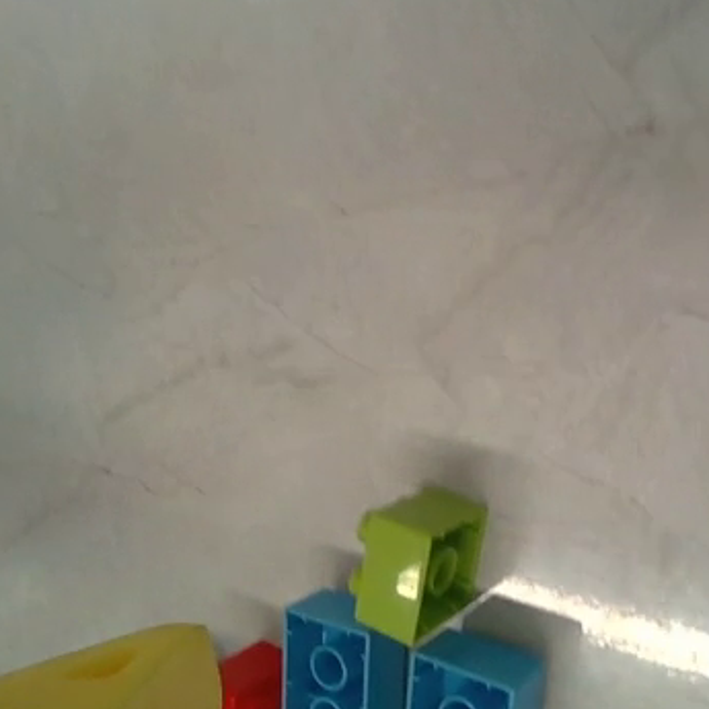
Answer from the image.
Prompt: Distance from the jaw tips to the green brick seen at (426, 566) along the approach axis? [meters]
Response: Roughly 0.093 meters ahead of the tips.

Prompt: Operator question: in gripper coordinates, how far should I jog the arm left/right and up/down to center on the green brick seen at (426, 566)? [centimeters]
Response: You'd move 1.1 centimeters to the left and 6.6 centimeters down.

